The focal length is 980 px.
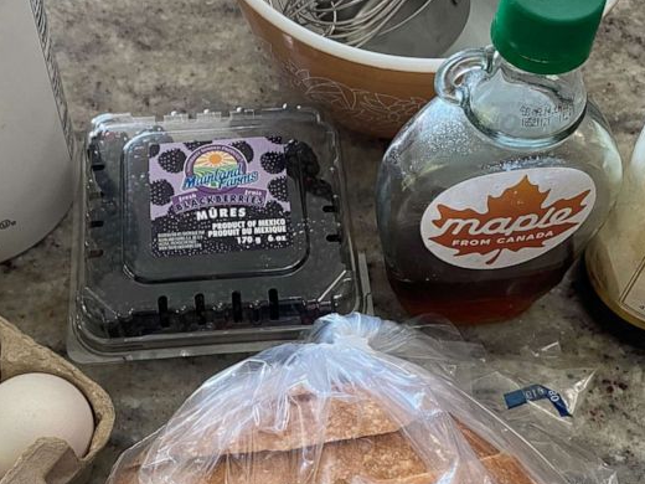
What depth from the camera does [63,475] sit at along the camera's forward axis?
0.52 metres

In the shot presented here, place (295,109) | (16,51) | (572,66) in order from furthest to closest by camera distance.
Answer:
(295,109) > (16,51) > (572,66)

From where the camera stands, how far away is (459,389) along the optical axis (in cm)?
56

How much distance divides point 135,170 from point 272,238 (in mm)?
107

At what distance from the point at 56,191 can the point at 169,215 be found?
0.10 m

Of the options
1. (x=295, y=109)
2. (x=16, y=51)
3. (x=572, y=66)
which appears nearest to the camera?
(x=572, y=66)

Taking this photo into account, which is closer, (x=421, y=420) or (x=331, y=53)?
(x=421, y=420)

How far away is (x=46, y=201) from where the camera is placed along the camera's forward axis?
67 centimetres

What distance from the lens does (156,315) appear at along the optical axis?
0.61 metres

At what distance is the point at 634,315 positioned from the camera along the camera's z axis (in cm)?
63

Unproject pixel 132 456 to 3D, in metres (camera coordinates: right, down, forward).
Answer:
(-0.11, 0.12, 0.55)

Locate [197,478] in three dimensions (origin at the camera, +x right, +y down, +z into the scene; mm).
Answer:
(-64, 121, 492)

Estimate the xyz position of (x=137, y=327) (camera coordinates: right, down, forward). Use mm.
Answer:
(-118, 54, 616)

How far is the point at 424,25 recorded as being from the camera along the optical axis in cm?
76

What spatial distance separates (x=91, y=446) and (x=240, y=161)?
21 cm

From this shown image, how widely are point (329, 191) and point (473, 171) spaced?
0.13 metres

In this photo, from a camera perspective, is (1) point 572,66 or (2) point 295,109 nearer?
(1) point 572,66

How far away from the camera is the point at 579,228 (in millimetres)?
585

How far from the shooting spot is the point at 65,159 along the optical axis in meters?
0.68

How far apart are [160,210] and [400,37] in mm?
241

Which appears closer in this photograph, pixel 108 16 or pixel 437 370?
pixel 437 370

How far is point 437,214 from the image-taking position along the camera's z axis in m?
0.56

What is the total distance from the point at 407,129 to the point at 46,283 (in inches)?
11.0
